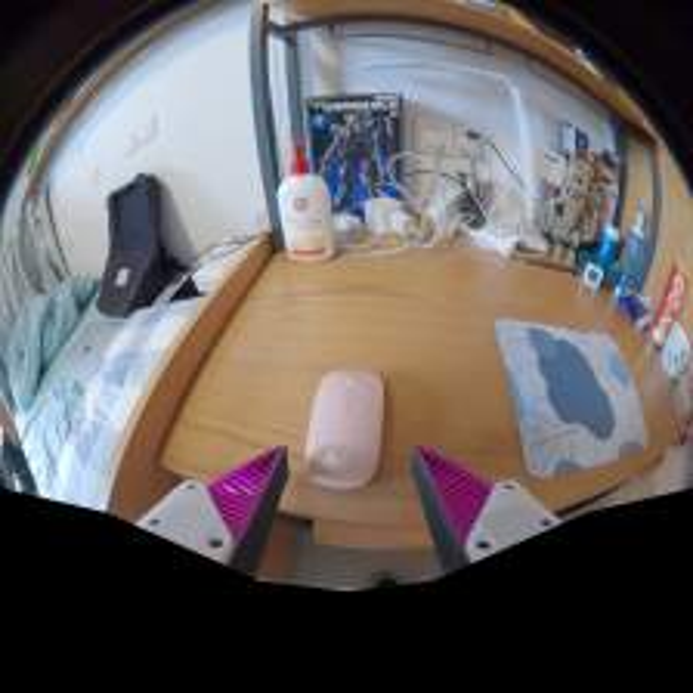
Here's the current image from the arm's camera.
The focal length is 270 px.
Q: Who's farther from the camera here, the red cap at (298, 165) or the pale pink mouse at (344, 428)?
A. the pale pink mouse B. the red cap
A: B
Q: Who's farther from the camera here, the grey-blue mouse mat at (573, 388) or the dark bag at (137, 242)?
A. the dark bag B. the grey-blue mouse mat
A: A
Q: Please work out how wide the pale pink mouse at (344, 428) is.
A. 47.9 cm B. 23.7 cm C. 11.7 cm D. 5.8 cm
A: D
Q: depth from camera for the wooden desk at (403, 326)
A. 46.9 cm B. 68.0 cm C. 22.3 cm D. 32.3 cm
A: D
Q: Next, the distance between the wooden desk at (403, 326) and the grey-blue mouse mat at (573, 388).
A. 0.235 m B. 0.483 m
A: A
